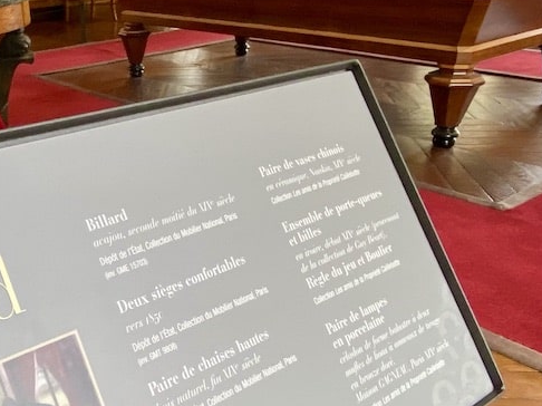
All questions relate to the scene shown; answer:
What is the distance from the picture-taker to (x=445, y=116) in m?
3.15

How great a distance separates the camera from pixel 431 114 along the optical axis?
3.85 meters

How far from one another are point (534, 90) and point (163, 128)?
4035 mm

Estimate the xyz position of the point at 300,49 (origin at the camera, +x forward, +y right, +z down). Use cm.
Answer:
(543, 19, -121)

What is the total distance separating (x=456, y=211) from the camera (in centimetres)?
258

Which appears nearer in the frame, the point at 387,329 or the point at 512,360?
the point at 387,329

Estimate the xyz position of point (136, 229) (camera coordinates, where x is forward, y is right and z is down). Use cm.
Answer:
(63, -13, 3)

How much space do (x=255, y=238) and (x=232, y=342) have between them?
117 millimetres

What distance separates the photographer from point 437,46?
3.01 metres

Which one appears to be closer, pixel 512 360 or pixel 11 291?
pixel 11 291

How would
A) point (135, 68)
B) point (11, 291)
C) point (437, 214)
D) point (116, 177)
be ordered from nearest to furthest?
point (11, 291) < point (116, 177) < point (437, 214) < point (135, 68)

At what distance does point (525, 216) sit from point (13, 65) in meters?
1.83

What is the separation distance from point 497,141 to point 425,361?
2.69m

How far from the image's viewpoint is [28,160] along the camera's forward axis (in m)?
0.57

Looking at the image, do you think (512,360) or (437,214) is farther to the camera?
(437,214)

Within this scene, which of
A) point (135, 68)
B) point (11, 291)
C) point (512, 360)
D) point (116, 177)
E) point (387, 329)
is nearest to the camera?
point (11, 291)

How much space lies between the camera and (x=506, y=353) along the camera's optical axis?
5.72ft

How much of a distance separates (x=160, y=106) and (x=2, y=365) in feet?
1.04

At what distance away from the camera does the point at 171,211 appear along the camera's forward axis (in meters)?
0.66

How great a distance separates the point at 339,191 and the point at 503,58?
15.9ft

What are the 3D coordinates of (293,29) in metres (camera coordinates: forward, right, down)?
(3.48, 0.09, -0.88)

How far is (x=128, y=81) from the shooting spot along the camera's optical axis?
4.31m

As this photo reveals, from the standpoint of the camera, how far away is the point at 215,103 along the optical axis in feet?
2.47
